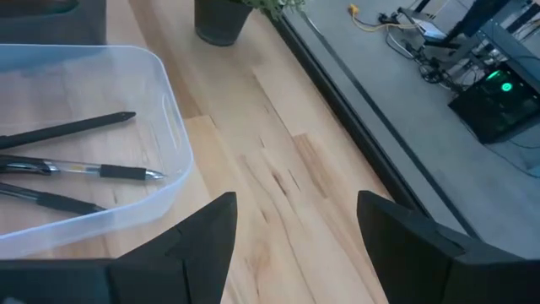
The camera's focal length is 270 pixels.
Input: Say whether the pen located at (13,164) is less than 34 cm from the pincer tips.
Output: yes
